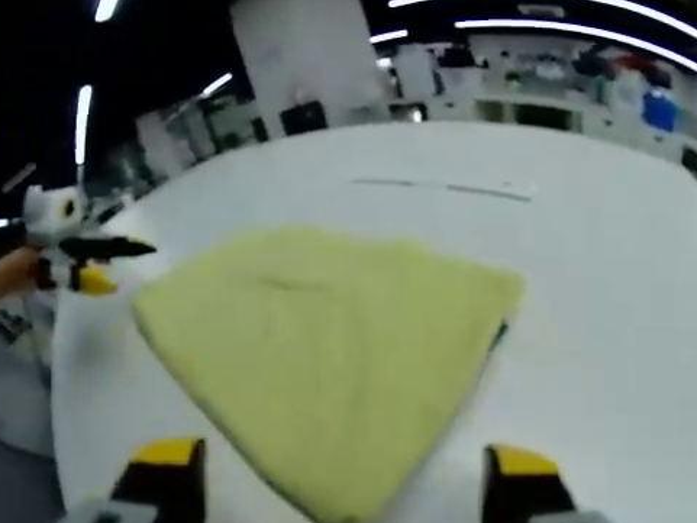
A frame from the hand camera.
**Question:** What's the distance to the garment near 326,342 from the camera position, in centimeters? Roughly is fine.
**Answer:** ~21 cm

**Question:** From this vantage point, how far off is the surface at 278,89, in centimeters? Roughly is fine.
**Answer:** ~272 cm

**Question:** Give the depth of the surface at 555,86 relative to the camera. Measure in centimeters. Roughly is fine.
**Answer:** ~294 cm

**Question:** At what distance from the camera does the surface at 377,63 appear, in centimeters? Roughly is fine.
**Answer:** ~293 cm

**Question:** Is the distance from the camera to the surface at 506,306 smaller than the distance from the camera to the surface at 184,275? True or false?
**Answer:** True

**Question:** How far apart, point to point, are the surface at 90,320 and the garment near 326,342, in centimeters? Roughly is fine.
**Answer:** ~42 cm

